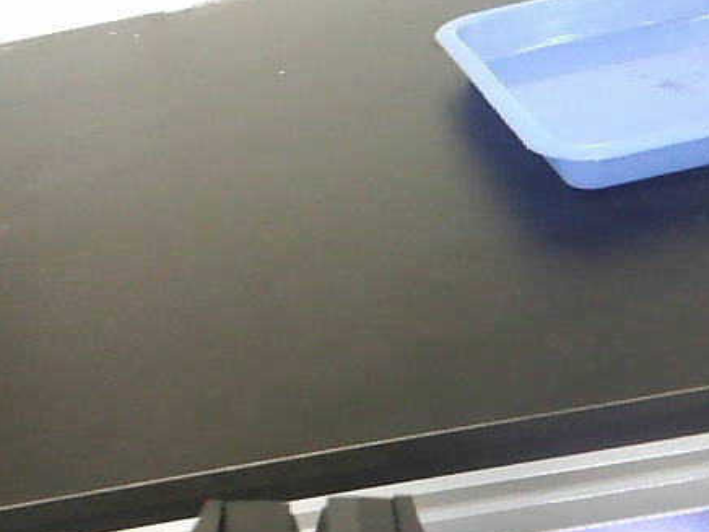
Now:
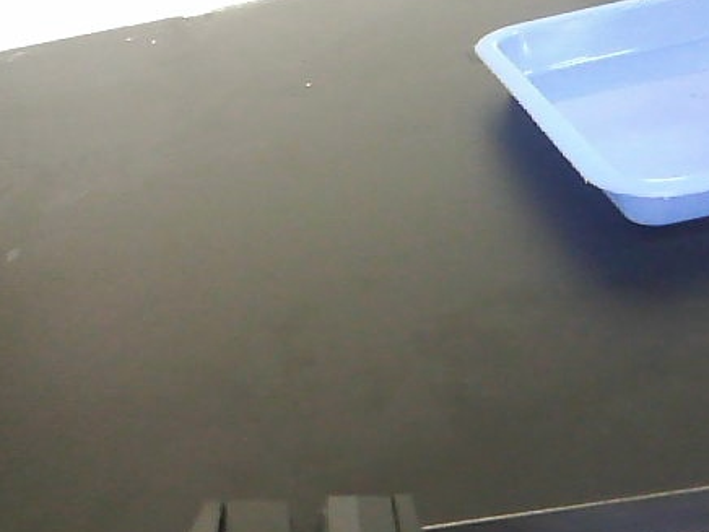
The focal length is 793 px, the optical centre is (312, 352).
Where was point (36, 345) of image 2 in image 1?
[27, 305]
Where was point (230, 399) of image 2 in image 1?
[205, 345]
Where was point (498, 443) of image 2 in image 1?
[443, 373]
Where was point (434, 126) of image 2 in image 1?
[398, 107]
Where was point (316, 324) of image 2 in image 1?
[284, 280]
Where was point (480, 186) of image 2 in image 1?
[437, 159]
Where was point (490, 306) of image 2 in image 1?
[441, 261]
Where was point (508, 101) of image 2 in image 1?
[465, 84]
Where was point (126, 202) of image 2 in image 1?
[109, 180]
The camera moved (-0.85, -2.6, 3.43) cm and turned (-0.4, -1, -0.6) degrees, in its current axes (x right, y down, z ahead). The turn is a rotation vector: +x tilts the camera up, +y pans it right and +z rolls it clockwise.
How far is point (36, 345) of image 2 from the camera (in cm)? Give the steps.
Same point in image 1: (27, 305)
Lens distortion: small
Without the rotation = (27, 305) rotated by (0.4, 1, 0.6) degrees = (43, 297)
Disparity in y = 297 - 345 = -48 px
Pixels from centre = 297 - 352 = -55 px
Depth = (focal length * move down - pixels from centre * move ahead) / disparity = (793 * (-2.6) - (-55) * 3.43) / (-48) = (-2061.8 - (-188.65)) / (-48) = -1873.15 / (-48) = 39.0 cm
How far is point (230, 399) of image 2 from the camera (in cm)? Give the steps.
Same point in image 1: (205, 345)
Lens distortion: small
Without the rotation = (205, 345) rotated by (0.4, 1, 0.6) degrees = (219, 338)
Disparity in y = 338 - 399 = -61 px
Pixels from centre = 338 - 352 = -14 px
Depth = (focal length * move down - pixels from centre * move ahead) / disparity = (793 * (-2.6) - (-14) * 3.43) / (-61) = (-2061.8 - (-48.02)) / (-61) = -2013.78 / (-61) = 33.0 cm
